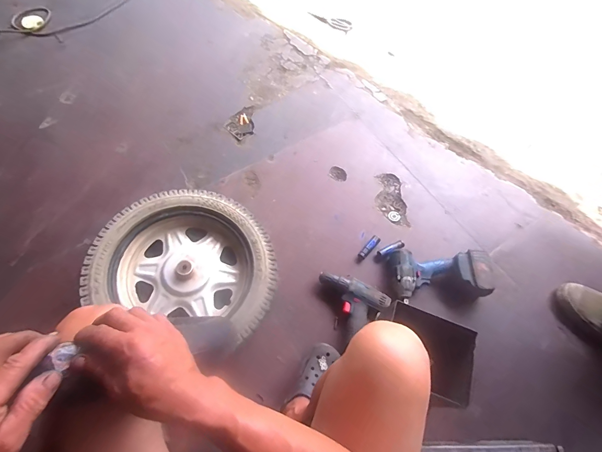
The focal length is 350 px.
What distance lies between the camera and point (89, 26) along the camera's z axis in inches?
52.82

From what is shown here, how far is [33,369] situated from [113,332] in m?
0.077

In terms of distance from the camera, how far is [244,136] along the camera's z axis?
1.124 metres

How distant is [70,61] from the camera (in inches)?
51.91

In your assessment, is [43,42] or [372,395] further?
[43,42]

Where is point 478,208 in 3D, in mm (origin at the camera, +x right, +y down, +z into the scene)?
(547, -53, 1099)

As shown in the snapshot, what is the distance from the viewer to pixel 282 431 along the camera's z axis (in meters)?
0.336

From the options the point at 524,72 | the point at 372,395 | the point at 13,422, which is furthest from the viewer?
the point at 524,72

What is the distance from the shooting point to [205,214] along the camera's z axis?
898mm

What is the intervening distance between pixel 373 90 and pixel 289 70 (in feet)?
1.041

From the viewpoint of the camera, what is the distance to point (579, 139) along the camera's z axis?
1288 mm

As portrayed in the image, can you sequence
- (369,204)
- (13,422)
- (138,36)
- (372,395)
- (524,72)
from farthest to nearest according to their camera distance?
1. (524,72)
2. (138,36)
3. (369,204)
4. (372,395)
5. (13,422)

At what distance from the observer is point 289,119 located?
117.8cm

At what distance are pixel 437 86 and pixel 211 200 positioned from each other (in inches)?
42.12

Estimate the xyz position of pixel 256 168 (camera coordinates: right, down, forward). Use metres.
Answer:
(-0.140, -0.180, 1.073)

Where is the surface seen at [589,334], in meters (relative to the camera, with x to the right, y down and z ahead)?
(0.721, 0.272, 0.904)

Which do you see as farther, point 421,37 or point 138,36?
point 421,37

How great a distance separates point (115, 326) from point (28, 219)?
848mm

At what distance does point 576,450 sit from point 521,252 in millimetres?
497

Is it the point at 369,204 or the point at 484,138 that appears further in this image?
the point at 484,138

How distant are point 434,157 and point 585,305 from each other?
566mm

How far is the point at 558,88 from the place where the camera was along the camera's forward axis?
140.3cm

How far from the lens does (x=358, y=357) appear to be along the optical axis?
40.9cm
